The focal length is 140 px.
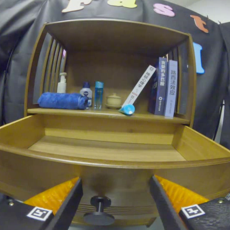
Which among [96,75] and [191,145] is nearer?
[191,145]

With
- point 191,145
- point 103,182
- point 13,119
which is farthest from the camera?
point 13,119

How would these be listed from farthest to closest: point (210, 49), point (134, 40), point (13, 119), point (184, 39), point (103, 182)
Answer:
point (210, 49) > point (13, 119) > point (134, 40) > point (184, 39) > point (103, 182)

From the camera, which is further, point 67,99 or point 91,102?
point 91,102

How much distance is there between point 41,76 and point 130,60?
1.576 ft

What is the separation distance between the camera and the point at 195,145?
0.326 m

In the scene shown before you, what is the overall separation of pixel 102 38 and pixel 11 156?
60.3cm

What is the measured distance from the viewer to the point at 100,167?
0.131 metres

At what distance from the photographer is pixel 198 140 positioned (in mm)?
315

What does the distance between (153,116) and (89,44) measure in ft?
1.692

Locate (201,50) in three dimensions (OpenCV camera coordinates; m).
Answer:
(0.660, -0.603, 0.783)

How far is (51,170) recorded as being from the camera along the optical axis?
0.131m

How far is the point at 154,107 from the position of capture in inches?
20.52

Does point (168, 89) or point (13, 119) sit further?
point (13, 119)

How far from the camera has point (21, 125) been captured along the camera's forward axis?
316 mm

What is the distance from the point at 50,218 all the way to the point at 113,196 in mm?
99

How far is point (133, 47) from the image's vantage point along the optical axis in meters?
0.608

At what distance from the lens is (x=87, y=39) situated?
20.72 inches

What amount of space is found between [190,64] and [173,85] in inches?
4.65

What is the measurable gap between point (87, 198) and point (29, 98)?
387mm

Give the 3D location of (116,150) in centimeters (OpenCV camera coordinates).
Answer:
(0.4, 12.6, 41.1)

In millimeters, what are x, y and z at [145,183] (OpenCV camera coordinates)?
(35, 91, 135)

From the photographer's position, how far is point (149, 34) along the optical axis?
0.449 meters
